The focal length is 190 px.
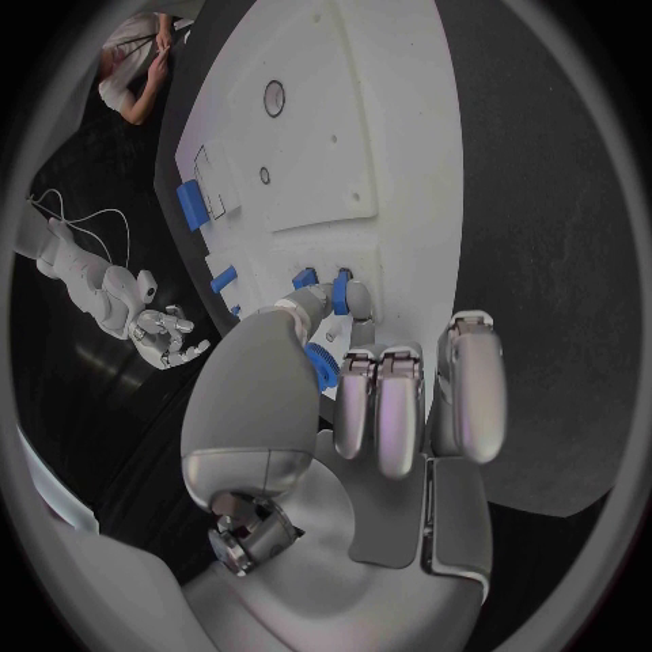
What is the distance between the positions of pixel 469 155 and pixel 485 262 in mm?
48

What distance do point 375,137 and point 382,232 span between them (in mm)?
47

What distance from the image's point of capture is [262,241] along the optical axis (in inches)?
7.38

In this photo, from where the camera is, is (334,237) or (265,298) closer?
(334,237)

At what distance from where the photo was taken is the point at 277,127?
0.315ft

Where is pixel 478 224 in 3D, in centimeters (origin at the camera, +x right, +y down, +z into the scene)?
(7.9, -4.4, 7.3)

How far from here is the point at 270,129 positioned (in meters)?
0.099

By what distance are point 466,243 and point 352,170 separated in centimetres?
7.2

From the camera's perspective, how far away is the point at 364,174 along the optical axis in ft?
0.289

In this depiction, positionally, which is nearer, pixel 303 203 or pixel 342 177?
pixel 342 177

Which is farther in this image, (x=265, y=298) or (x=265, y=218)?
(x=265, y=298)

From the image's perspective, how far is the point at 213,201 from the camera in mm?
170

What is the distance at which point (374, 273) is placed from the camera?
12.1 centimetres

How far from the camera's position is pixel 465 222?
0.252 feet

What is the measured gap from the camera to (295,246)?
15.5cm

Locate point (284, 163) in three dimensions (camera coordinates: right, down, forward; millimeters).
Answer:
(-32, -93, 110)

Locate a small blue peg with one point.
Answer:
(340, 291)

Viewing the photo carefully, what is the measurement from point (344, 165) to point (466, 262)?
0.084 metres
